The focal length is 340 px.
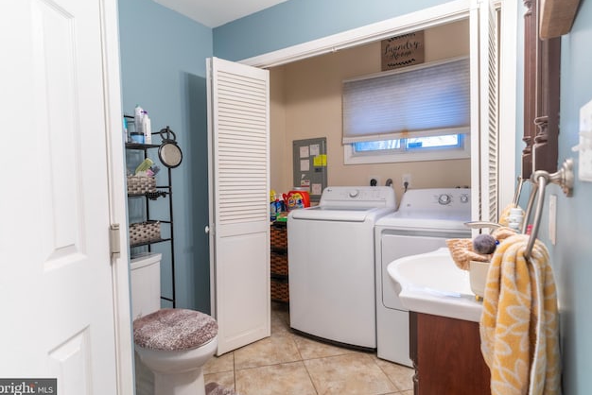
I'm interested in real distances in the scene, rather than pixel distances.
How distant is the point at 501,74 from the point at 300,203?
1984mm

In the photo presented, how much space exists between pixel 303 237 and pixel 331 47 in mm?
1350

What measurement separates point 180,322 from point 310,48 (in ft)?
6.21

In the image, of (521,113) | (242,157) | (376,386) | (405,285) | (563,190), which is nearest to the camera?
(563,190)

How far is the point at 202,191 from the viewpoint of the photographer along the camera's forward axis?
2.74 meters

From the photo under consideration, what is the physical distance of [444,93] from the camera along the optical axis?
2.87 m

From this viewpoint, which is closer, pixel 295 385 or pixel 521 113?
pixel 521 113

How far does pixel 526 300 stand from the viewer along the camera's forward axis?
62 cm

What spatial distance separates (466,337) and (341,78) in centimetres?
286

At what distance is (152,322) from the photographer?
174 centimetres

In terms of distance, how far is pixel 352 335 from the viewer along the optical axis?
2.42 m

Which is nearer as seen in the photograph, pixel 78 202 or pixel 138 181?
pixel 78 202

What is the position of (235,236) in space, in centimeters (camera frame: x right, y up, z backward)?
(-44, -28, -247)

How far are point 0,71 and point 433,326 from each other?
1247 millimetres

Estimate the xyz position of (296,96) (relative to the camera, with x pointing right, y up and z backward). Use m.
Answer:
(0.00, 1.09, -3.70)

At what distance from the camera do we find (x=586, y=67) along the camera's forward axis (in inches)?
20.6

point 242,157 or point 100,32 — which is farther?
point 242,157

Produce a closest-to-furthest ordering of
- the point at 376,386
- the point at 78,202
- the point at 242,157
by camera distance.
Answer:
the point at 78,202 → the point at 376,386 → the point at 242,157

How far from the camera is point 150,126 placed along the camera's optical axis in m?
2.31

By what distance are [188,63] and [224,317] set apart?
191cm

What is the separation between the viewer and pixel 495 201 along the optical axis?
1.73 m

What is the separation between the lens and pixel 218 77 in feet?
7.70

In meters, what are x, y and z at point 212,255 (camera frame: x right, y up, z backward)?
(-0.58, -0.41, -2.38)
